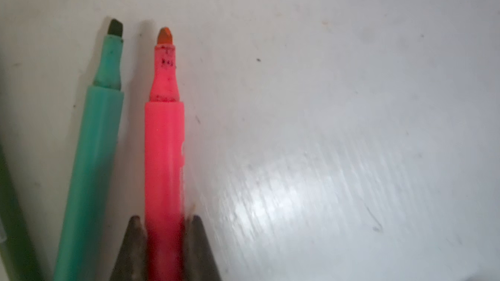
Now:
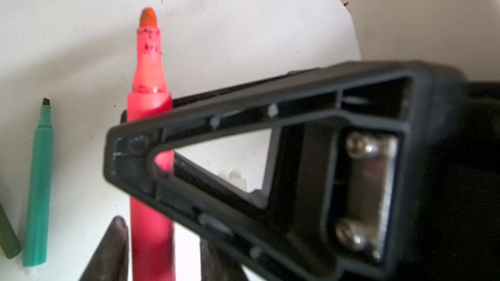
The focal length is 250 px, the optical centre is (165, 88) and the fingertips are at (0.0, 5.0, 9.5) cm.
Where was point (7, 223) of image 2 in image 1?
[28, 249]
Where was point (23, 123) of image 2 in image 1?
[73, 63]
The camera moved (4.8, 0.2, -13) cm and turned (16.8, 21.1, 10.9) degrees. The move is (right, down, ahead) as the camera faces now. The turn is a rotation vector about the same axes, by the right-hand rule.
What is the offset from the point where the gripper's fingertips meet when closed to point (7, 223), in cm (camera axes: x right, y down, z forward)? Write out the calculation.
Match in image 1: (28, 249)
Lens distortion: small
With the camera's turn undone = (28, 249) rotated by (-16.8, -21.1, -10.9) degrees = (-157, 560)
Shift in y = 560 - 223 = 337 px
Pixels from centre = 560 - 88 = 472 px
Depth = (focal length * move down - pixels from centre * move ahead) / shift = (250 * 0.2 - 472 * (-13)) / 337 = (50 - (-6136)) / 337 = 6186 / 337 = 18.4 cm
Right of the camera ~ -11.6 cm
Down from the camera ~ 9.3 cm
From the fingertips = (right, down, depth) - fingertips = (-11.6, 9.3, 18.4) - (0.0, 5.0, 9.5) = (-11.6, 4.3, 8.9) cm
If I closed now, would that point be between the fingertips? no
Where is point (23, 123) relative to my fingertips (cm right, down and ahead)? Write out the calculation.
Match in image 1: (73, 63)
Lens distortion: small
With the camera's turn undone = (73, 63) rotated by (-16.8, -21.1, -10.9) degrees = (-56, 175)
Shift in x = -56 - 23 = -79 px
Pixels from centre = -56 - 165 = -221 px
Depth = (focal length * move right - pixels from centre * move ahead) / shift = (250 * 4.8 - (-221) * (-13)) / (-79) = (1200 - 2873) / (-79) = -1673 / (-79) = 21.2 cm
Right of the camera ~ -12.1 cm
Down from the camera ~ 2.8 cm
From the fingertips = (right, down, depth) - fingertips = (-12.1, 2.8, 21.2) - (0.0, 5.0, 9.5) = (-12.1, -2.2, 11.7) cm
If I closed now, would that point be between the fingertips? no
